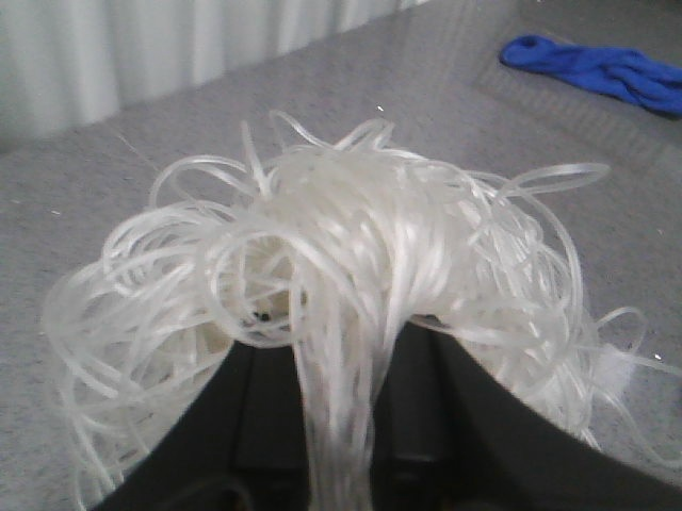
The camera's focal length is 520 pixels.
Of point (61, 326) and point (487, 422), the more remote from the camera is point (61, 326).
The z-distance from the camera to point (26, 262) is 414 mm.
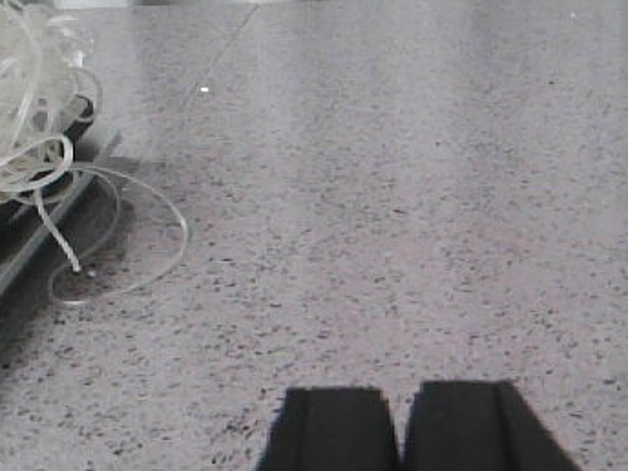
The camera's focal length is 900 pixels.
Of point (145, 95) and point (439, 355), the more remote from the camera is point (145, 95).
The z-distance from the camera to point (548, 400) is 250 mm.
